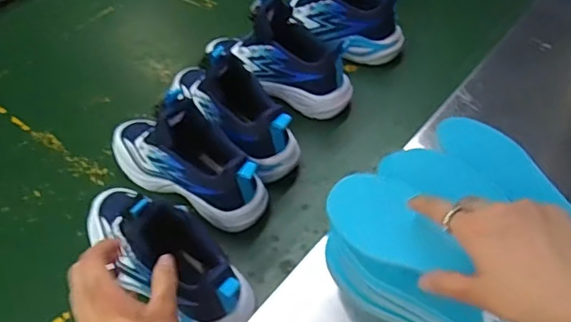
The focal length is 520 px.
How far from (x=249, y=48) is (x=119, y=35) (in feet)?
1.440

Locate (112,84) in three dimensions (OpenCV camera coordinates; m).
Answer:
(-0.346, -0.152, 1.036)

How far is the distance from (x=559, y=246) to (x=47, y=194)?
57.8 centimetres

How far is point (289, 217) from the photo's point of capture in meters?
0.612

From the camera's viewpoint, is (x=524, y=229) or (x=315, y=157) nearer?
(x=524, y=229)

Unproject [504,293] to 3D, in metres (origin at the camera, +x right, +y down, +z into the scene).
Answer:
(0.142, 0.086, 0.342)

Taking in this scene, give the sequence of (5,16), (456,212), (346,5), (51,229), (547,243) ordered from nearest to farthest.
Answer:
1. (547,243)
2. (456,212)
3. (51,229)
4. (346,5)
5. (5,16)

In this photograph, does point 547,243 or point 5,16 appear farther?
point 5,16

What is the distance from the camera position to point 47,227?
0.629 metres

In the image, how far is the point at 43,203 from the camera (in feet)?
2.143

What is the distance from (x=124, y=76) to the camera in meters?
1.050

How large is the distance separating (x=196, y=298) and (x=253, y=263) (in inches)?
3.66

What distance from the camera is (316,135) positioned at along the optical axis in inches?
27.66

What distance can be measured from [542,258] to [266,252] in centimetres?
31.2

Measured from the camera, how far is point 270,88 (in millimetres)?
704

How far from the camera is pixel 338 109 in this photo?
699 mm

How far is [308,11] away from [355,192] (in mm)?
373

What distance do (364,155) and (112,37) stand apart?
61.3 cm

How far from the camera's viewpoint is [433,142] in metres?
0.620

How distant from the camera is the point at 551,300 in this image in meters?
0.320

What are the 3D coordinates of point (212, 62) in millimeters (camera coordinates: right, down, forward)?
(-83, -112, 592)

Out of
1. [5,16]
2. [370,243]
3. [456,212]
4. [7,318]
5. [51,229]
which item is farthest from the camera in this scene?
[5,16]

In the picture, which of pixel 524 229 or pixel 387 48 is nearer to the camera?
pixel 524 229
